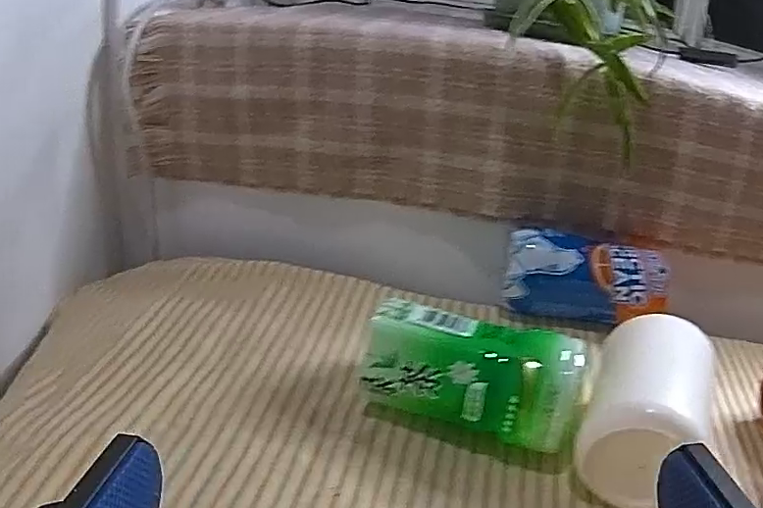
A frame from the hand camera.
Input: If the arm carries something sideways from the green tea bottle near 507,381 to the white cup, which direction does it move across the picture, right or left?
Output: Right
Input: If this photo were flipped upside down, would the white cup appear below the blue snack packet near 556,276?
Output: No
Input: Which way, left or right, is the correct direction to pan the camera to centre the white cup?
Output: Right
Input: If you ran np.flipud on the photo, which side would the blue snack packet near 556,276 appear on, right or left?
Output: Right
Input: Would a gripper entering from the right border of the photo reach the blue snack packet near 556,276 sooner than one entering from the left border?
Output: Yes
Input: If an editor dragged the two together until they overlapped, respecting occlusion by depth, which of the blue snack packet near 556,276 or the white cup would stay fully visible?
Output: The white cup
